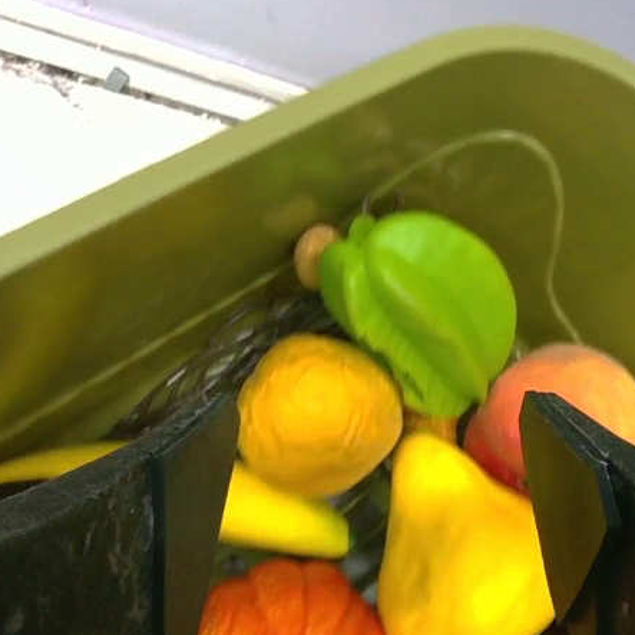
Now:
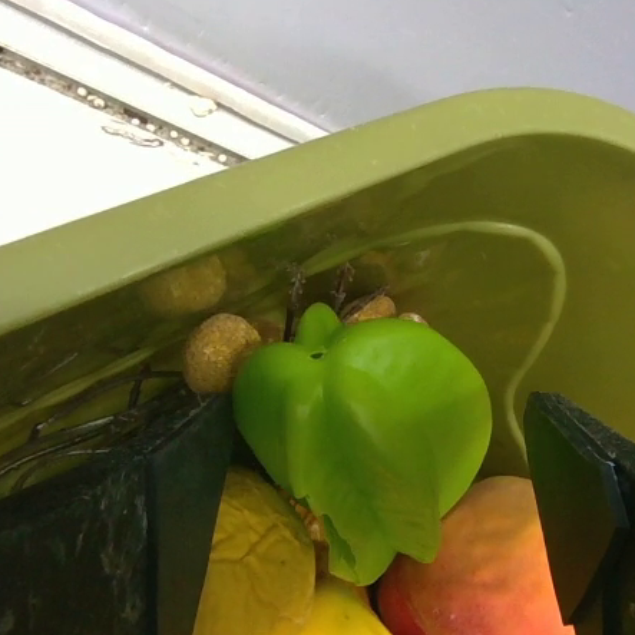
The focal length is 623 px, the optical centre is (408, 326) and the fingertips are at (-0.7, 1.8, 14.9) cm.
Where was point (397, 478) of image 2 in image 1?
[437, 328]
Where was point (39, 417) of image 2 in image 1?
[207, 330]
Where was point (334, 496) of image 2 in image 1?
[389, 342]
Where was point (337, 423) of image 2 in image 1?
[377, 287]
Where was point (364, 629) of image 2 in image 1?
[452, 462]
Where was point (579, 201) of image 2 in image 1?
[553, 108]
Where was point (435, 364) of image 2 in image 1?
[443, 238]
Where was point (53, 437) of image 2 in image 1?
[219, 348]
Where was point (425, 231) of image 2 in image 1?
[444, 149]
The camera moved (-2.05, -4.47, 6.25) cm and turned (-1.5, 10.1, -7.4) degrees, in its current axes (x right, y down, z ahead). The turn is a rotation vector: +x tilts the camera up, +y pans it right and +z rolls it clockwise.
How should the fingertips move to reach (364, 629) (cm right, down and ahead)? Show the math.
Same point in image 1: (452, 462)
Lens distortion: small
With the camera's turn undone = (452, 462) rotated by (1.5, -10.1, 7.4) degrees = (325, 443)
Disparity in y = 443 - 629 = -186 px
Pixels from centre = 443 - 326 = 117 px
Depth = (focal length * move down - pixels from centre * move ahead) / disparity = (623 * (-4.47) - 117 * 6.25) / (-186) = (-2784.81 - 731.25) / (-186) = -3516.06 / (-186) = 18.9 cm
Right of the camera = (x - centre x) * depth / focal length = (364 - 408) * 18.9 / 623 = -1.3 cm
Down from the camera = (y - centre y) * depth / focal length = (629 - 326) * 18.9 / 623 = 9.2 cm
Offset = (right, down, depth) - fingertips = (-1.3, 9.2, 18.9) - (-0.7, 1.8, 14.9) = (-0.6, 7.4, 4.0) cm
Between the fingers? no
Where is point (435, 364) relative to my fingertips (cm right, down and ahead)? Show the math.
Same point in image 1: (443, 238)
Lens distortion: small
With the camera's turn undone = (443, 238) rotated by (1.5, -10.1, 7.4) degrees = (345, 219)
Disparity in y = 219 - 364 = -145 px
Pixels from centre = 219 - 326 = -107 px
Depth = (focal length * move down - pixels from centre * move ahead) / disparity = (623 * (-4.47) - (-107) * 6.25) / (-145) = (-2784.81 - (-668.75)) / (-145) = -2116.06 / (-145) = 14.6 cm
Right of the camera = (x - centre x) * depth / focal length = (435 - 408) * 14.6 / 623 = 0.6 cm
Down from the camera = (y - centre y) * depth / focal length = (364 - 326) * 14.6 / 623 = 0.9 cm
Offset = (right, down, depth) - fingertips = (0.6, 0.9, 14.6) - (-0.7, 1.8, 14.9) = (1.3, -0.9, -0.3) cm
Between the fingers? maybe
